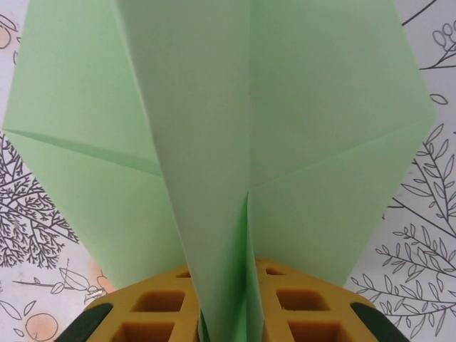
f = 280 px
- Please say distance from gripper finger tip until the slim pale mint-green paper plane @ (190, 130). [millimetres] Return JSON.
- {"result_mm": 55}
